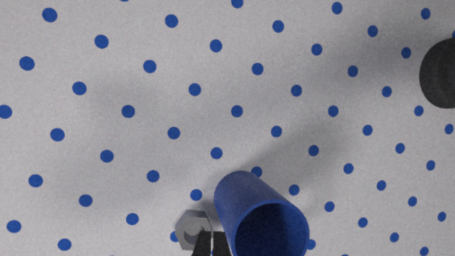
**Question:** Please report the distance between the lens and the mug. Tell me briefly.
**Answer:** Roughly 25.6 centimetres from the viewpoint.

**Question:** Distance from the jaw tips to the nut along the approach axis? Answer in a sentence.
**Answer:** It's 13.6 centimetres.

**Question:** Could you tell me the side and height adjustment to line the gripper up with the surface at x=46, y=9? Tell me briefly.
**Answer:** 17.1 centimetres left and 16.0 centimetres up, then it's aligned.

**Question:** Approach-axis distance from fingertips to the surface at x=178, y=149, please. Tell me briefly.
**Answer:** Something like 16.2 centimetres.

